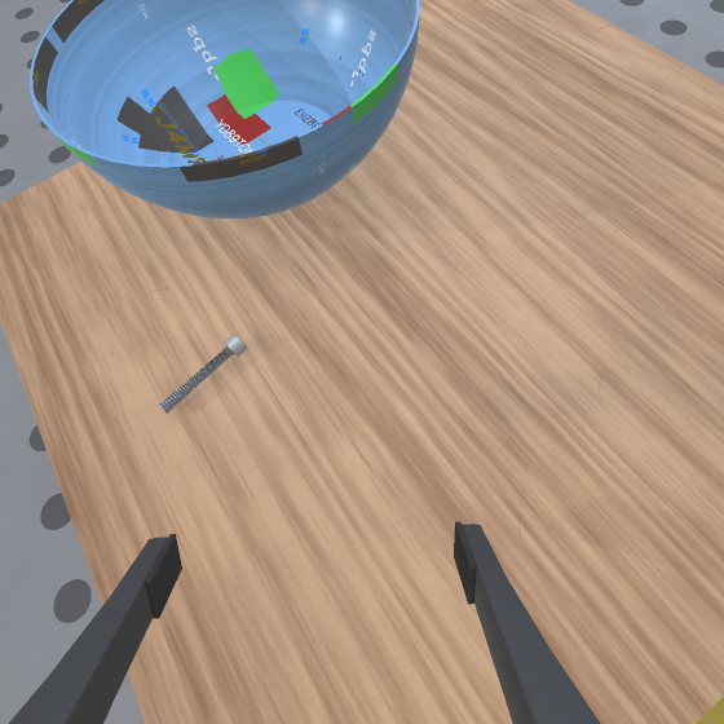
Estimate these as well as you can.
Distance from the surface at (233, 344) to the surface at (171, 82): 14.4 cm
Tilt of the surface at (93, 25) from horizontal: 79°
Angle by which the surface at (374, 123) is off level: 76°
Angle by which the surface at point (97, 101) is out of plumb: 26°
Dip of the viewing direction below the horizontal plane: 65°
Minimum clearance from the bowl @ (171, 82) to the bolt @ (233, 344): 4.4 cm
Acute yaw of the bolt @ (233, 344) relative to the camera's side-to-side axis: 45°
